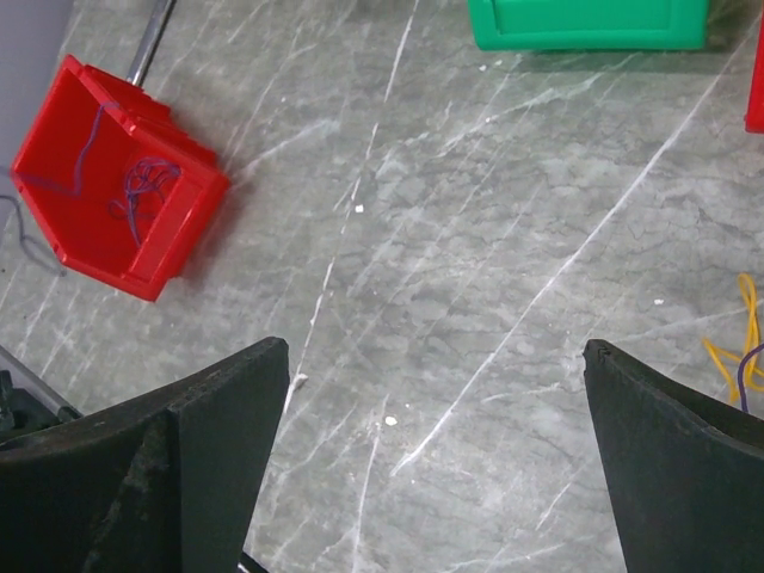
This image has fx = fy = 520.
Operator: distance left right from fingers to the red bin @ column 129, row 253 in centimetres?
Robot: left by 26.9 centimeters
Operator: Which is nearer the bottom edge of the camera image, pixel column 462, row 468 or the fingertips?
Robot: pixel column 462, row 468
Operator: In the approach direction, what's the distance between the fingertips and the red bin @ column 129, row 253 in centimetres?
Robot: 21.7 centimeters
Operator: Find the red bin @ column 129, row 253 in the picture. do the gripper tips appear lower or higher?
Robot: lower
